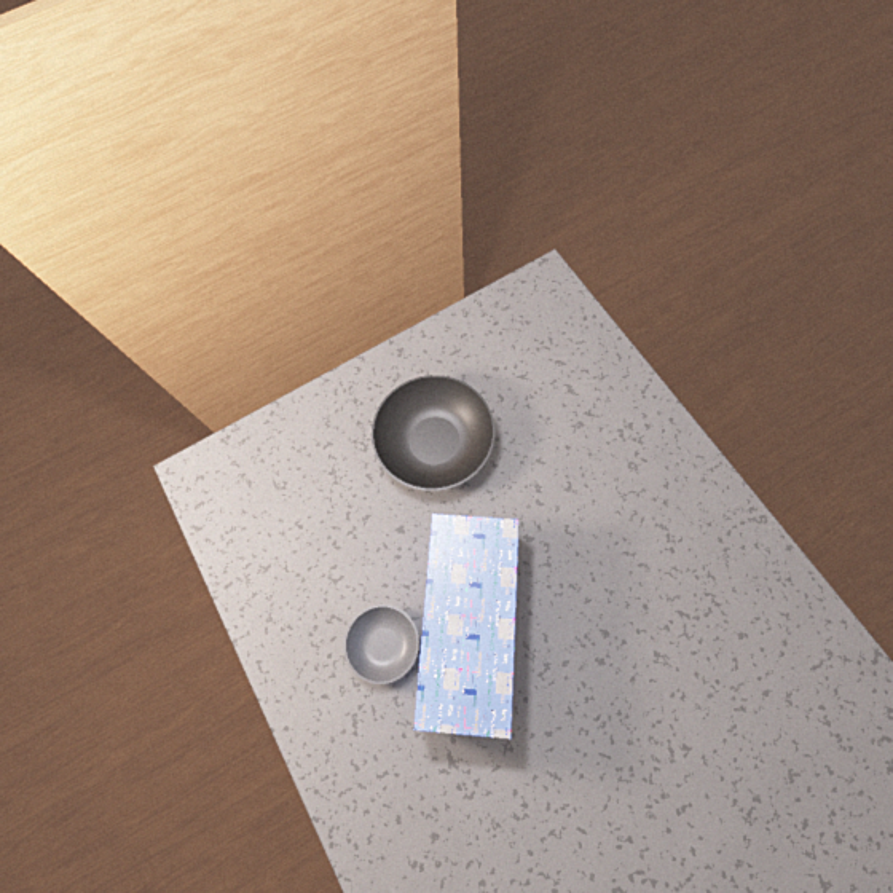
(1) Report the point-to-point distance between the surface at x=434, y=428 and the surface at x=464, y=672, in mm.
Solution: 350
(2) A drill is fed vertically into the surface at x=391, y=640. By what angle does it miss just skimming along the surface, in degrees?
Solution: 90
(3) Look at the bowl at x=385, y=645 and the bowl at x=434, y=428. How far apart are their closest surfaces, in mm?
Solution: 157
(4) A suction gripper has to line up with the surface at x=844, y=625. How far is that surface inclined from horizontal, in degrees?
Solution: 0
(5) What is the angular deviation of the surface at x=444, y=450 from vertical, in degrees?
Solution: 90
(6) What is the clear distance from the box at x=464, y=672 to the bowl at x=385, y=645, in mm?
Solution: 8
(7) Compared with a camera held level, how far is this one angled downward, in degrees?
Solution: 70
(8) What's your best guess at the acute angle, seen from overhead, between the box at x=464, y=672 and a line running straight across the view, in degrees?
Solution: 86
